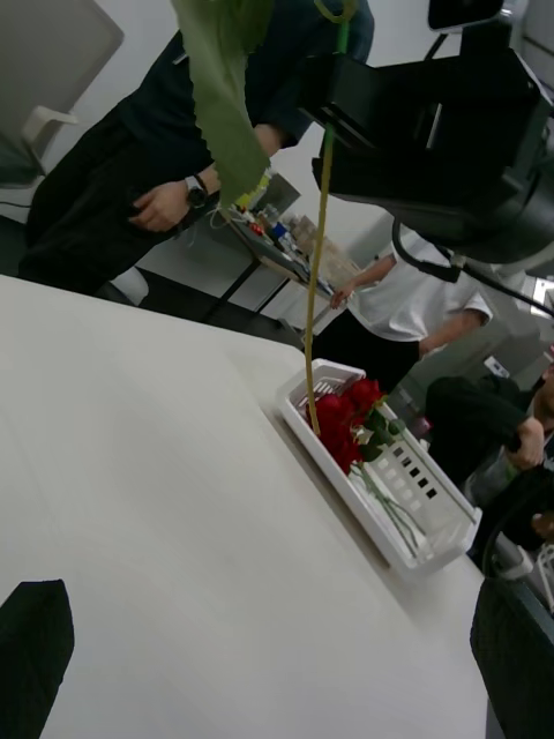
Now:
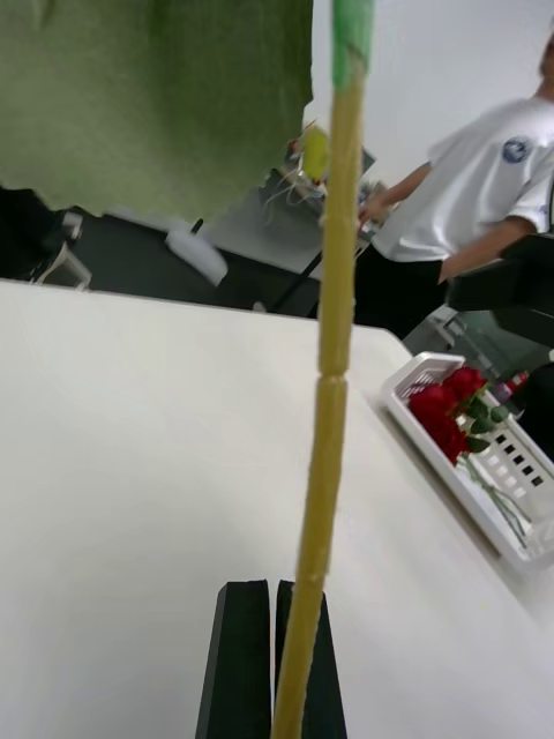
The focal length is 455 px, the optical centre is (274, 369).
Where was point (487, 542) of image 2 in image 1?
[377, 552]
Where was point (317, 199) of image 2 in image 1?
[242, 223]
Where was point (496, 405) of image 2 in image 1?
[394, 418]
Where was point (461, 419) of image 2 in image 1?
[360, 432]
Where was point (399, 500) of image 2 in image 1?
[283, 505]
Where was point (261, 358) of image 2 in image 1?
[141, 352]
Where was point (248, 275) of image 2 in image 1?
[171, 298]
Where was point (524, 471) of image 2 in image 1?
[420, 484]
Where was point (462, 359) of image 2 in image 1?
[361, 372]
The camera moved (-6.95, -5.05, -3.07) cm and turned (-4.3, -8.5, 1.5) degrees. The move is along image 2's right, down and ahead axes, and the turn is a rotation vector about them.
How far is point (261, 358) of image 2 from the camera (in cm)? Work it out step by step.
In image 1: (141, 352)
Lens distortion: small
Without the rotation = (141, 352) rotated by (4.3, 8.5, -1.5) degrees = (210, 321)
Shift in x = 210 - 261 = -51 px
Pixels from centre = 210 - 274 = -64 px
Depth = (focal length × move right - pixels from centre × move ahead) / shift = (455 × (-6.95) - (-64) × (-3.07)) / (-51) = (-3162.25 - 196.48) / (-51) = -3358.73 / (-51) = 65.9 cm
